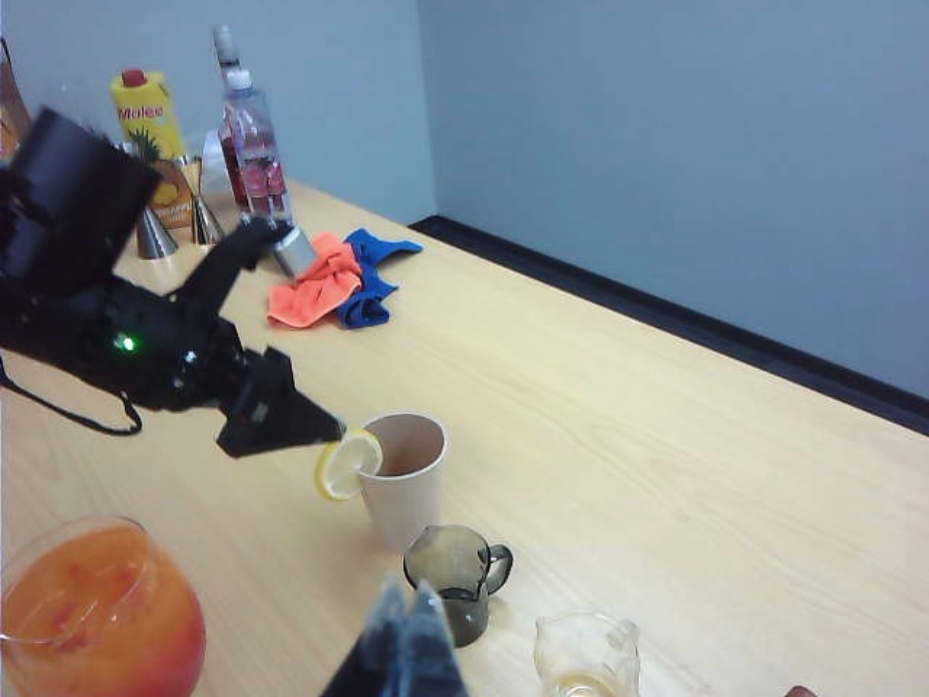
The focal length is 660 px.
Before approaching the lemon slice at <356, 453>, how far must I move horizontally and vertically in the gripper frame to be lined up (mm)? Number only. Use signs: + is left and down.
[81, 233]
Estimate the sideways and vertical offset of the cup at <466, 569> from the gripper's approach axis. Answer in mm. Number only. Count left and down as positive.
[1, 308]
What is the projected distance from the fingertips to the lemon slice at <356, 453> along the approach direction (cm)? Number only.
30.1
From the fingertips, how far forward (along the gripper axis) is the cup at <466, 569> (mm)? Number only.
263
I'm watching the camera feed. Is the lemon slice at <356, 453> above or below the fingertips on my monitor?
above
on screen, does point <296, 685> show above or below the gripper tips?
below
